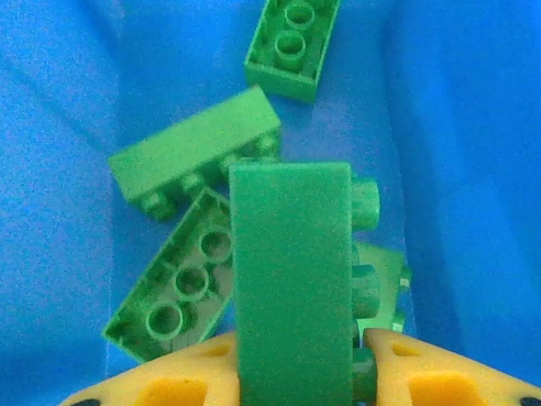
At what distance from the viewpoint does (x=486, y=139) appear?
11.2 cm

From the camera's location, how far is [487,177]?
4.45 inches

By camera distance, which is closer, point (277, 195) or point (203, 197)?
point (277, 195)

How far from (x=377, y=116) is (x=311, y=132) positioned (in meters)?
0.031

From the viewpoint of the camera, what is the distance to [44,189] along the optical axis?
0.144m

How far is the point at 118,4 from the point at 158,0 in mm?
18

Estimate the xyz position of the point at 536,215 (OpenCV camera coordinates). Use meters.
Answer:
(0.060, 0.003, 0.092)

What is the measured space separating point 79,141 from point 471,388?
155 mm

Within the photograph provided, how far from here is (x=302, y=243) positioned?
6.7cm

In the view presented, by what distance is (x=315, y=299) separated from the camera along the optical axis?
2.68 inches

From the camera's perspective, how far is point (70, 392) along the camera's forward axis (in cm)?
14.8

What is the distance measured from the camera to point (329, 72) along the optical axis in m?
0.201

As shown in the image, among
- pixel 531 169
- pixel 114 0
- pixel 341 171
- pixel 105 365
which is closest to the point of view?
pixel 341 171

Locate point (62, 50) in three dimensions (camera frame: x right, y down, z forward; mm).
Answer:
(-76, -56, 161)

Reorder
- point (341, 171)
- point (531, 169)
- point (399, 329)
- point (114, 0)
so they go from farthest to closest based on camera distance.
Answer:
point (114, 0) → point (399, 329) → point (531, 169) → point (341, 171)

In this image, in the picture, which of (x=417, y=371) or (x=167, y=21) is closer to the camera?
(x=417, y=371)

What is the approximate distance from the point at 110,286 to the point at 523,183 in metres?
0.155

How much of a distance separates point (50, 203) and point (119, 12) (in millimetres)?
103

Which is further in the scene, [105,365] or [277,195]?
[105,365]

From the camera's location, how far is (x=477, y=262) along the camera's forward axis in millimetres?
120

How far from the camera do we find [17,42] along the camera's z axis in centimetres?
13.6

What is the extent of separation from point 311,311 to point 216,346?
25mm

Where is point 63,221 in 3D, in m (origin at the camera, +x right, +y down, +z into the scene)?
(-0.071, 0.006, 0.153)
